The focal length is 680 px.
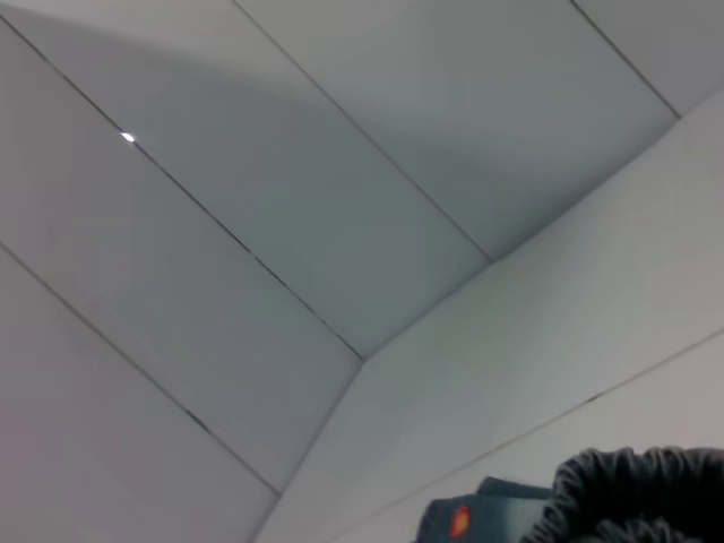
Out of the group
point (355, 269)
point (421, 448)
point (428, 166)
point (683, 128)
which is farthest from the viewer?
point (355, 269)

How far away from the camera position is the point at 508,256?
1.19 meters

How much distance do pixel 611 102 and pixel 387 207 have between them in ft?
1.38

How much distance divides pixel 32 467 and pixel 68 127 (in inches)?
24.89

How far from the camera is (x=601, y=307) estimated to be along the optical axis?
0.73m

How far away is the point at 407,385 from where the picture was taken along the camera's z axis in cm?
108.3

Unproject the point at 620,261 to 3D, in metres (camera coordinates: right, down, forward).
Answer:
(0.285, -0.013, 0.779)

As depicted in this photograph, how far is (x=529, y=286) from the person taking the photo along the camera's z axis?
968 millimetres

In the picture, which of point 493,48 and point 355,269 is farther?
point 355,269

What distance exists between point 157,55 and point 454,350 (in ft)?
2.43

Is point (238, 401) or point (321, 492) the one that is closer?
point (321, 492)

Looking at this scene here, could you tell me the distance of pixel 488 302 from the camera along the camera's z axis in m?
1.07

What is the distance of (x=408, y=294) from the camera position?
133.2cm

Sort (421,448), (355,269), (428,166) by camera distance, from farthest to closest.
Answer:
1. (355,269)
2. (428,166)
3. (421,448)

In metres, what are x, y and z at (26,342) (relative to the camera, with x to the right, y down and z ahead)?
(-0.521, 0.105, 1.054)

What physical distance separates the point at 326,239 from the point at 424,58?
0.42 metres

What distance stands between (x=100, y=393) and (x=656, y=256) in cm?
83.2

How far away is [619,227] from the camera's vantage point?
0.86m

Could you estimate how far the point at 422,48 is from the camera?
3.435 feet

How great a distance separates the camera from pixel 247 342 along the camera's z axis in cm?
129.3

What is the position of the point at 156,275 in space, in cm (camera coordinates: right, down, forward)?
(-38.5, 0.4, 124.8)

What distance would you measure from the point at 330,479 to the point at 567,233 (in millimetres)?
508

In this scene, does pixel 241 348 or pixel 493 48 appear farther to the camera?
pixel 241 348
